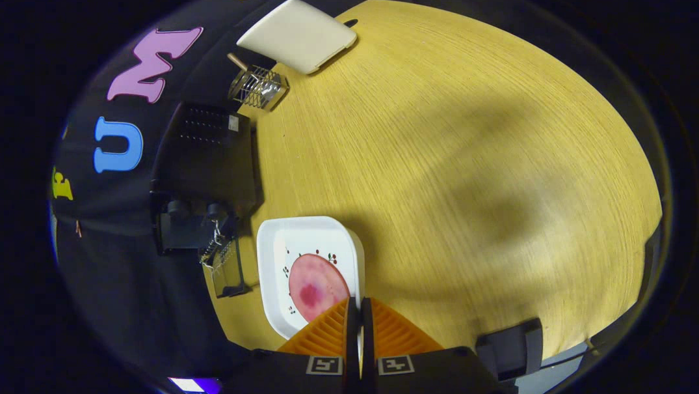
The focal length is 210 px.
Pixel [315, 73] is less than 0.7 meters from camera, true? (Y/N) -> Y
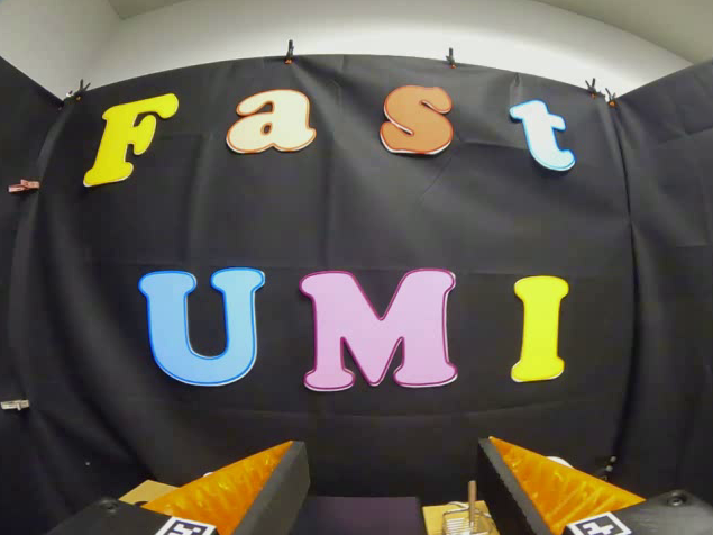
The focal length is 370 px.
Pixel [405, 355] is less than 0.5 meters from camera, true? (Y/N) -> N
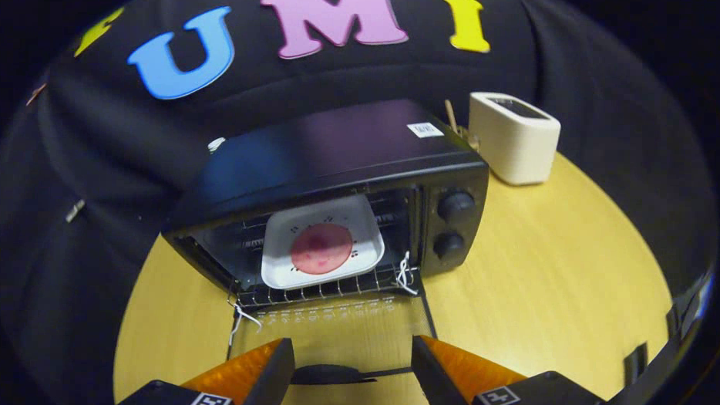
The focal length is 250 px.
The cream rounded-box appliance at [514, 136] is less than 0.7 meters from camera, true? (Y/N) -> Y
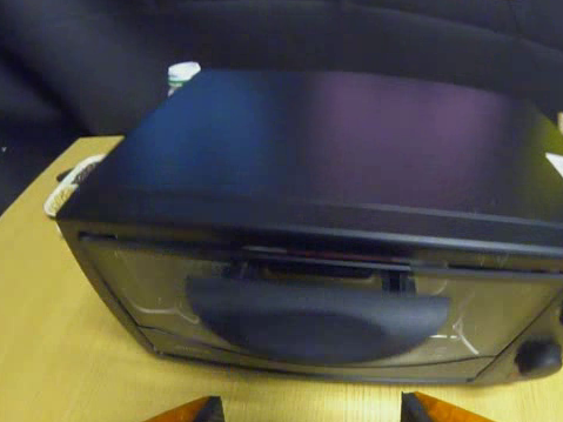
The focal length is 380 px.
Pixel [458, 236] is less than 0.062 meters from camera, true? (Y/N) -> N
